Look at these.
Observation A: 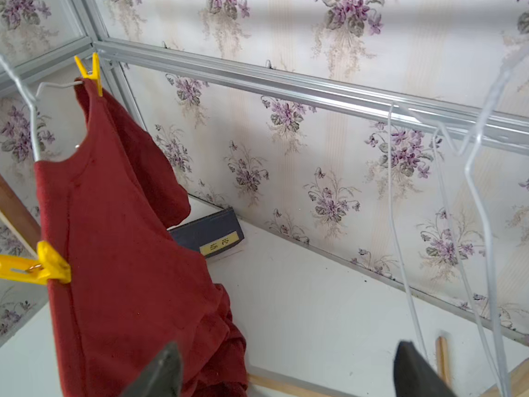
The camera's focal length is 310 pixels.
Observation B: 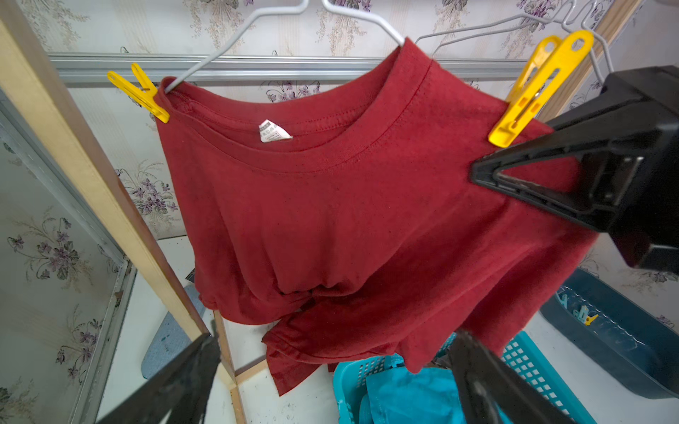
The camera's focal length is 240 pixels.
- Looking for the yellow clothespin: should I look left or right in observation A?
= left
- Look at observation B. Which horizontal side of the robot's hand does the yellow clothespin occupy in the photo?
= left
